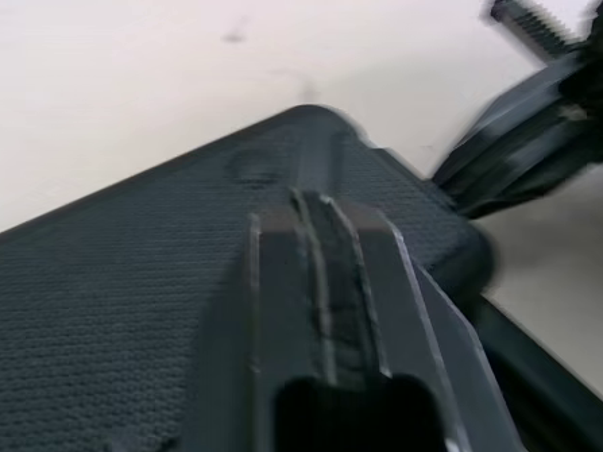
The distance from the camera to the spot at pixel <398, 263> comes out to 2.7 in.
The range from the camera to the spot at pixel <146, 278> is 4.7 in.
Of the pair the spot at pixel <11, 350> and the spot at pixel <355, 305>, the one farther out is the spot at pixel <11, 350>.
